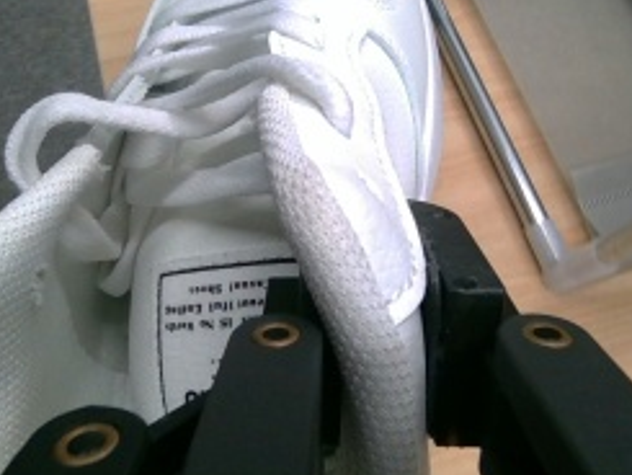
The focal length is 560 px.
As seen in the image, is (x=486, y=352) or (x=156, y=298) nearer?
(x=486, y=352)

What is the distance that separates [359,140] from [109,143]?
0.050 meters

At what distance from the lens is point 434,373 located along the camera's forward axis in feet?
0.268

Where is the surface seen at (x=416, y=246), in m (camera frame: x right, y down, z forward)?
(0.016, 0.001, 0.090)

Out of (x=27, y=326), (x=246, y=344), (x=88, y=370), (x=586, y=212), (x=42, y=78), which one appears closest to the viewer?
(x=246, y=344)

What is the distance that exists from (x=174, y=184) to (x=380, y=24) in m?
0.073

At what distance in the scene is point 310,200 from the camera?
0.272ft

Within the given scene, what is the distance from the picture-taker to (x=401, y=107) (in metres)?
0.141

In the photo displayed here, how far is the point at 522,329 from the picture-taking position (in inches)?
2.99

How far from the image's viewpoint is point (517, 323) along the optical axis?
0.077m

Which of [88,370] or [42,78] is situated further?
[42,78]

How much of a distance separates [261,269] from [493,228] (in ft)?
0.475

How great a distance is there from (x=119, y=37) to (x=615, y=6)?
232mm

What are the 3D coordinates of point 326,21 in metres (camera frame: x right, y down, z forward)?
(0.002, -0.049, 0.129)

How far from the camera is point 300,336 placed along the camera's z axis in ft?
0.246

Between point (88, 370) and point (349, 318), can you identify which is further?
point (88, 370)

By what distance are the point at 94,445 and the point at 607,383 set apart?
0.194 ft

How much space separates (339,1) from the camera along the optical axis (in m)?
0.142

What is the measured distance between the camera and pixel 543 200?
0.751 feet

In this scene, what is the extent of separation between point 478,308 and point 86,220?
2.90 inches

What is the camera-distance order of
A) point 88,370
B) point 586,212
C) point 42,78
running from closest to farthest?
point 88,370 → point 586,212 → point 42,78

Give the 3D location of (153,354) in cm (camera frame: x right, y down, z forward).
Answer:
(-3.1, 2.2, 10.6)

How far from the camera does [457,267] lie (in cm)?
8.6
